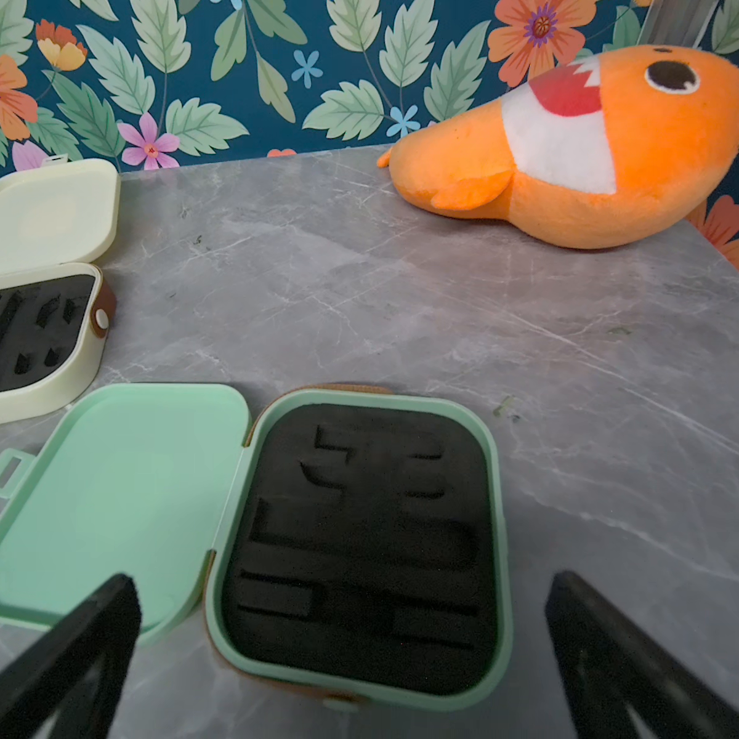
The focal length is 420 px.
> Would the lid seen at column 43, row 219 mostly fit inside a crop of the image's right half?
no
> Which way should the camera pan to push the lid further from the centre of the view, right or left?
right
